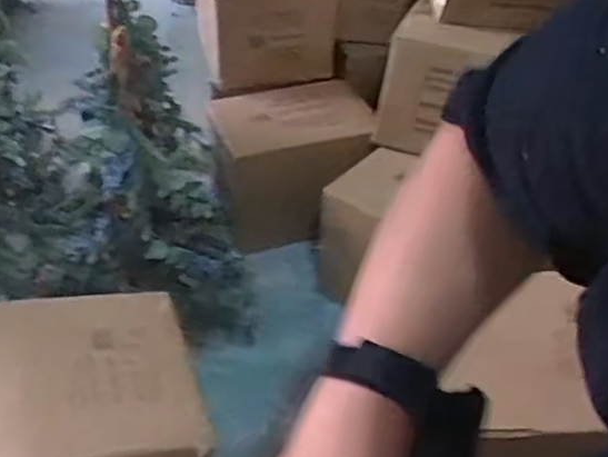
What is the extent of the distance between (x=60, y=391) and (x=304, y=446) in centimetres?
56.2

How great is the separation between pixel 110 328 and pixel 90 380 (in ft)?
0.283

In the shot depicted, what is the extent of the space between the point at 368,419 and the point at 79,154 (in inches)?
34.67

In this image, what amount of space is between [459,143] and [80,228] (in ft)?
3.041

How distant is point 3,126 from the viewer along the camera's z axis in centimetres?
144.7

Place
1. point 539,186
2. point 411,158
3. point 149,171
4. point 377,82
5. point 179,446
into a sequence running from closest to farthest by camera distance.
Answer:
1. point 539,186
2. point 179,446
3. point 149,171
4. point 411,158
5. point 377,82

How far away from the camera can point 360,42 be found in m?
1.634

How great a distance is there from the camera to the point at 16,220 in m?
1.185

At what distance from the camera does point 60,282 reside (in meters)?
1.373

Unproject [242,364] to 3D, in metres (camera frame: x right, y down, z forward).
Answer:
(-0.119, 0.257, 1.369)

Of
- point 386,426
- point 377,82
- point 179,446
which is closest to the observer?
point 386,426

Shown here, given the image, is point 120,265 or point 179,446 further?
point 120,265

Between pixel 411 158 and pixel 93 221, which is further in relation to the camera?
pixel 411 158

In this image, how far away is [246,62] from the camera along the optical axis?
5.129ft

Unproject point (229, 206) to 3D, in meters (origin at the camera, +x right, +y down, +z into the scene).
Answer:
(-0.158, -0.047, 1.484)

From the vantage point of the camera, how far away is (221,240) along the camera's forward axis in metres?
1.519

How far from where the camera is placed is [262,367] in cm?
137.7

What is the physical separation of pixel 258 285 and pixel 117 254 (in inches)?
12.70

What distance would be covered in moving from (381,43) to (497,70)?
1263 millimetres

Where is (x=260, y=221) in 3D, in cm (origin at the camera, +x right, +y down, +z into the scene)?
(-9.5, -1.5, 152.2)

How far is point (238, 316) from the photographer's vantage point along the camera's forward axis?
1414 mm

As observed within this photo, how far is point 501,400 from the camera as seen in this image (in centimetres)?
92.0

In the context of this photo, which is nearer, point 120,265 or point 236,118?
point 120,265
